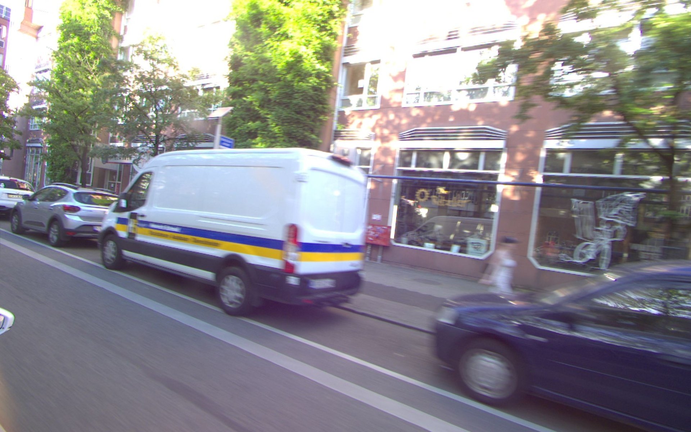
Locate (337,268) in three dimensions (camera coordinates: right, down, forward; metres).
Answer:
(-0.14, 0.62, 5.34)

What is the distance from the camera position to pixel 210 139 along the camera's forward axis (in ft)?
65.6

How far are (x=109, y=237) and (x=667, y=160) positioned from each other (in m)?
11.8

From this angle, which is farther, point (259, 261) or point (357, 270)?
point (357, 270)

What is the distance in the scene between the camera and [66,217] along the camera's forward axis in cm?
874

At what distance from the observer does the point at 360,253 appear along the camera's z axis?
19.7 feet

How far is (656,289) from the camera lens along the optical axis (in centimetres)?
346

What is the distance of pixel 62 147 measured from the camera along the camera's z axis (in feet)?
67.9

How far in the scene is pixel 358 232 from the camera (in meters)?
5.93

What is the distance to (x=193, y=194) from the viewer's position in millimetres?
5841

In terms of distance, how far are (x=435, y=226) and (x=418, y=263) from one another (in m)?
5.65

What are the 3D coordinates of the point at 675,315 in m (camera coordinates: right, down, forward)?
(3.55, 0.94, 3.83)

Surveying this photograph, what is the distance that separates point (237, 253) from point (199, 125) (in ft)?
59.2

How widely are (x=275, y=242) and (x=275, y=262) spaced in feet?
0.91

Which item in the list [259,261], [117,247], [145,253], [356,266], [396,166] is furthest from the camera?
[396,166]

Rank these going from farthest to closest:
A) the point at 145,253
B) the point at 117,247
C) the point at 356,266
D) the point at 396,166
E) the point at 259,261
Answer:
the point at 396,166
the point at 117,247
the point at 145,253
the point at 356,266
the point at 259,261

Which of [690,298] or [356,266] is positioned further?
[356,266]

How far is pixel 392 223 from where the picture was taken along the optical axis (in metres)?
13.9

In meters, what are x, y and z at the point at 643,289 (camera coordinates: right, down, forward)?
(2.52, 0.53, 3.02)

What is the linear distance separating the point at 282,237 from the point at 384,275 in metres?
6.72

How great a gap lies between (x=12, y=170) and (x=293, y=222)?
4793cm

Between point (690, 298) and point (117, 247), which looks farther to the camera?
point (117, 247)

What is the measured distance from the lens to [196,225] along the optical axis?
5693 mm
